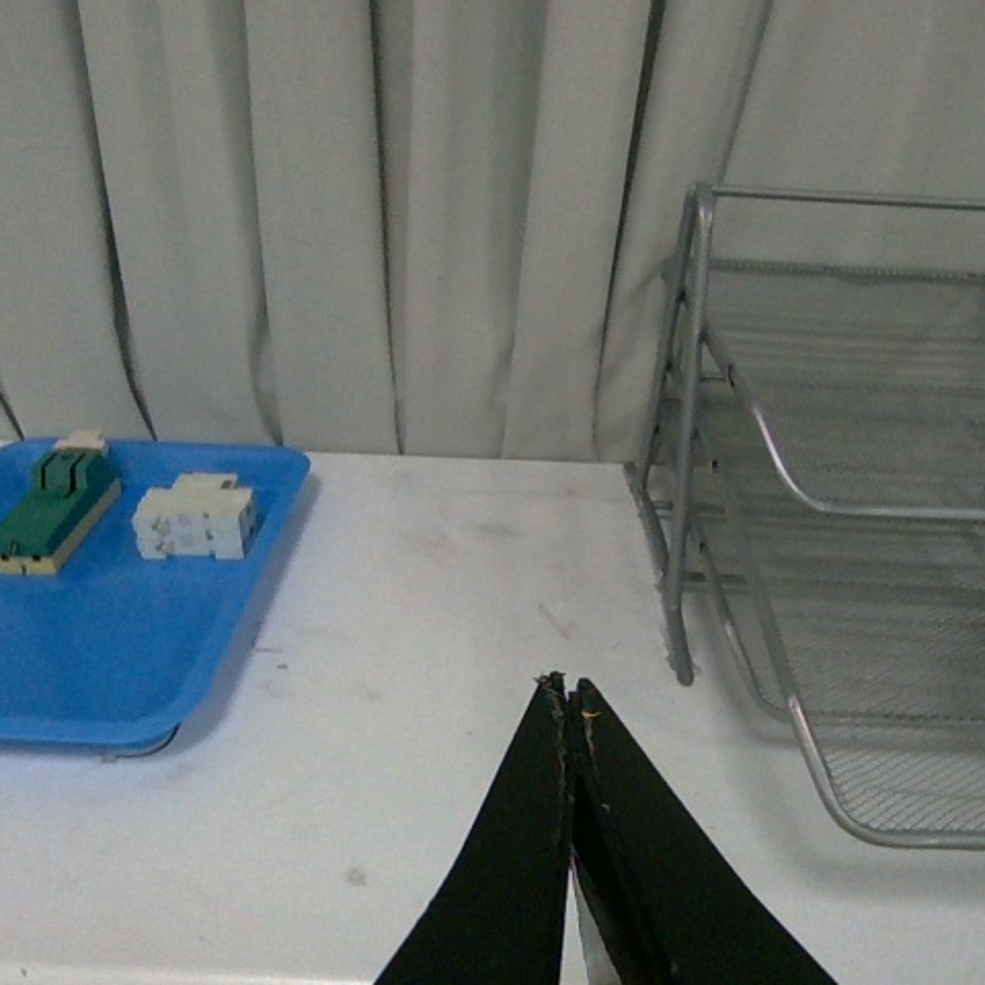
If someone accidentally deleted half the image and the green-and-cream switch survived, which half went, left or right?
right
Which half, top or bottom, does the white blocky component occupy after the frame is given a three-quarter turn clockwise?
bottom
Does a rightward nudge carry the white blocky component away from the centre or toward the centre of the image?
toward the centre
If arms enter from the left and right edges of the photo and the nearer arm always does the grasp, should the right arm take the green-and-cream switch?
no
